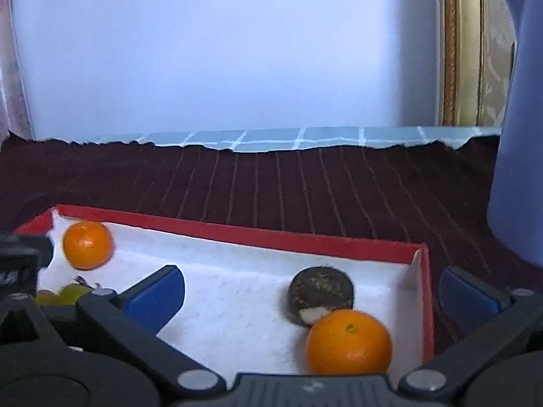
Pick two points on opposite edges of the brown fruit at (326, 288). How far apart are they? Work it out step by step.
Physical size ≈ 4.0 cm
Edges: (287, 307), (350, 278)
Apparent size = √((350 - 287)² + (307 - 278)²) = 69 px
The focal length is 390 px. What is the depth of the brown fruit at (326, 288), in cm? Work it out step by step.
Depth = focal length · physical size / apparent size = 390 · 4.0 / 69 = 22.6 cm
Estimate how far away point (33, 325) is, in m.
0.06
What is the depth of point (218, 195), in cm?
39.0
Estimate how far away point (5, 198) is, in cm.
40.0
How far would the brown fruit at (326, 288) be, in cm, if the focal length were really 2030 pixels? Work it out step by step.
Depth = focal length · physical size / apparent size = 2030 · 4.0 / 69 = 117.7 cm
